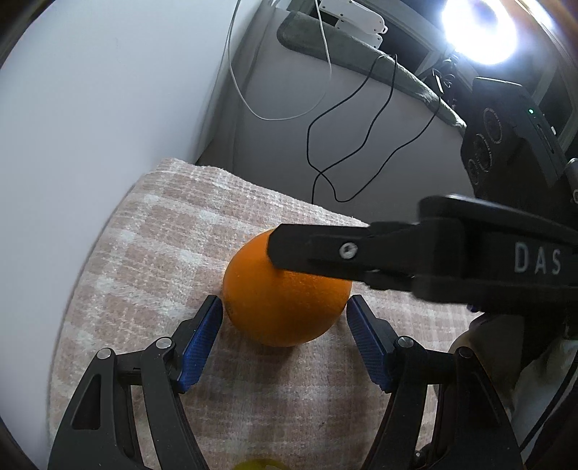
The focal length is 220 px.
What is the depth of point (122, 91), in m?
0.093
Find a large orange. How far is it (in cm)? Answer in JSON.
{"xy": [280, 307], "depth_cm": 9.0}
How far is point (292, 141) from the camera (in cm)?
42.8
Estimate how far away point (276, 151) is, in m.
0.452
